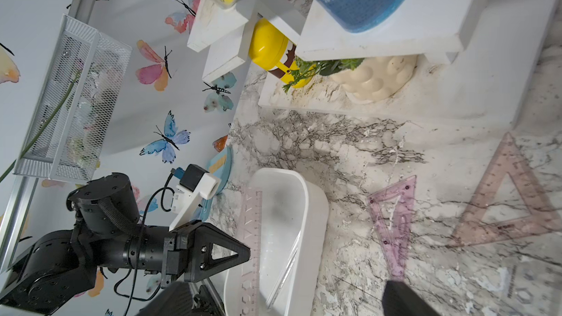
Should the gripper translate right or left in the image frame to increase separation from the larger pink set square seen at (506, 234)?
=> left
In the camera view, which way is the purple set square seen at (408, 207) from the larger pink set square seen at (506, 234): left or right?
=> left
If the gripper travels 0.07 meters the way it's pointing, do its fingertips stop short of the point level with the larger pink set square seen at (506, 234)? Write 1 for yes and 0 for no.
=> 1
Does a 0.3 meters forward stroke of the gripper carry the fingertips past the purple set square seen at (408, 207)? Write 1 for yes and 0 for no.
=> 1
